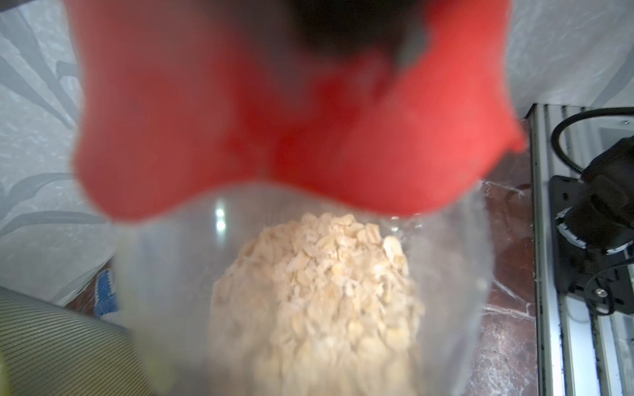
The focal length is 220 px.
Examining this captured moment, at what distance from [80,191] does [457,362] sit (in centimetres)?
68.1

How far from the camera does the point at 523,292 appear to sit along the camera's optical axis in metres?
0.305

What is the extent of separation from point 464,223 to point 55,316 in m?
0.538

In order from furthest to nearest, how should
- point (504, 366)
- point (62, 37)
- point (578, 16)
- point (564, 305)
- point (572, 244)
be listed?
point (578, 16) → point (62, 37) → point (572, 244) → point (564, 305) → point (504, 366)

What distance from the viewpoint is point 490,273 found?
32.6cm

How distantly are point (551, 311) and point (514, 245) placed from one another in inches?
3.45

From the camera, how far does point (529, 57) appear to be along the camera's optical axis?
1.505 ft

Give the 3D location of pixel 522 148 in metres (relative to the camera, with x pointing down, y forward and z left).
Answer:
(-0.092, 0.448, -0.417)

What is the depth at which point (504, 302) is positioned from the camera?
11.93 inches

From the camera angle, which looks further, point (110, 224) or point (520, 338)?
point (110, 224)

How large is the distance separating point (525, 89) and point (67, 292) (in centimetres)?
104.6

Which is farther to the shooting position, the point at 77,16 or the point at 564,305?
the point at 77,16

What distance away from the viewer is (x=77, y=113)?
1.316 ft

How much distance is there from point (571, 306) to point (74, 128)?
32.14 inches

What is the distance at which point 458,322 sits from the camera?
300 mm

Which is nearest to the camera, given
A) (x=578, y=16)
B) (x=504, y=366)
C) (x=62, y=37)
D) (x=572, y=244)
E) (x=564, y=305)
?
(x=504, y=366)

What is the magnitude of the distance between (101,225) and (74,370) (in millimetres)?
370

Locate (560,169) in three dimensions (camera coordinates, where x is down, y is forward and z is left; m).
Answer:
(-0.046, 0.403, -0.445)

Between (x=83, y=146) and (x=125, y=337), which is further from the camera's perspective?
(x=83, y=146)

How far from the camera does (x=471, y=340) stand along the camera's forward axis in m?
0.285

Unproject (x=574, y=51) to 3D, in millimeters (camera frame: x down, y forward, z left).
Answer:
(-262, 426, -496)

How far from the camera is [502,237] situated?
1.156 ft

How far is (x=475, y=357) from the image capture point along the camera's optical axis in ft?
0.902
